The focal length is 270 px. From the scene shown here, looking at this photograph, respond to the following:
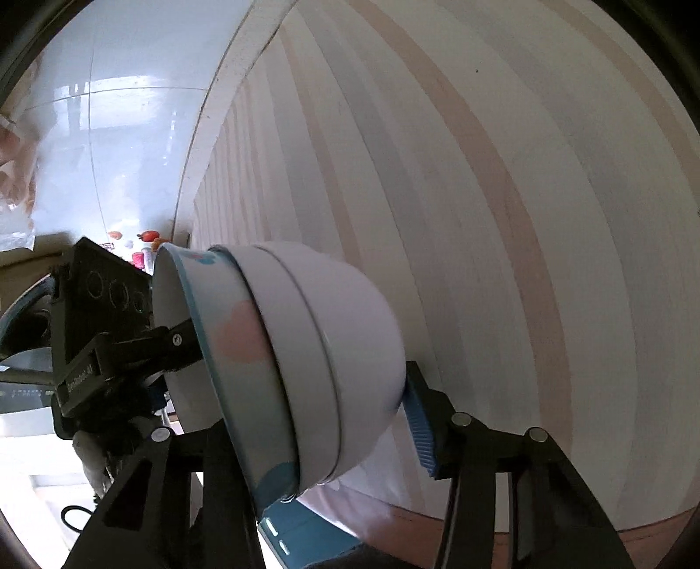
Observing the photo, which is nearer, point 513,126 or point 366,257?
point 513,126

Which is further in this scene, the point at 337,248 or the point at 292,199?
the point at 292,199

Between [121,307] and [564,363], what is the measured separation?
0.907ft

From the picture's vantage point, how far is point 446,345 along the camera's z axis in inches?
4.44

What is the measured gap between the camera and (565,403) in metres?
0.072

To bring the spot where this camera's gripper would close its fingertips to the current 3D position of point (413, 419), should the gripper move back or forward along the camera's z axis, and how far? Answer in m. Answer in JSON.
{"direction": "back", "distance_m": 0.034}

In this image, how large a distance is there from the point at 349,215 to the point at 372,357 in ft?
0.285

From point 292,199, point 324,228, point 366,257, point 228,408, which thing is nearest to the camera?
point 228,408

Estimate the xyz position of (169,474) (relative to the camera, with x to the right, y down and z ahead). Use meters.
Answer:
(-0.051, 0.051, 0.052)

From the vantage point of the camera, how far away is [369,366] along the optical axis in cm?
9.2

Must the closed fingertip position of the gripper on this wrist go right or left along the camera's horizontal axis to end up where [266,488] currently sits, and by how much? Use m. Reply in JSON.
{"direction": "left", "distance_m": 0.026}

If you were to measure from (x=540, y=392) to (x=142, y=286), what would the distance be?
11.41 inches

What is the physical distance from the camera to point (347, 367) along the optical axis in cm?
8.5

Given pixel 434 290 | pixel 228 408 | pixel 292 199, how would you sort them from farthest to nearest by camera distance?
1. pixel 292 199
2. pixel 434 290
3. pixel 228 408

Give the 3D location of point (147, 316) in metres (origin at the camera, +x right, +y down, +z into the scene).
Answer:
(-0.180, 0.018, 0.193)

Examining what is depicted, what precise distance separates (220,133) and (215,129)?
12mm

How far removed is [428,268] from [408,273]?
0.012m

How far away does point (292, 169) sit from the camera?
0.617ft

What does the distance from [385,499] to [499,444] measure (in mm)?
136

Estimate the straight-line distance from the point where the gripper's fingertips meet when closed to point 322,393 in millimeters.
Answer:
52

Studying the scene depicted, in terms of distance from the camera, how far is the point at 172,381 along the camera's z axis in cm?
13.1

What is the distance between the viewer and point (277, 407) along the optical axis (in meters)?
0.070

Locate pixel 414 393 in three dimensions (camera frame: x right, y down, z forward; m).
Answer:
(0.025, 0.037, 0.097)

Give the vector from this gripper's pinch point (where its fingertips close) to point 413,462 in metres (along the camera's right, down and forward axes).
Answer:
(0.037, 0.061, 0.005)

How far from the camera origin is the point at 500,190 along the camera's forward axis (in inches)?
3.32

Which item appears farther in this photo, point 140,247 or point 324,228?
point 140,247

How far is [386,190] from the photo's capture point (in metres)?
0.126
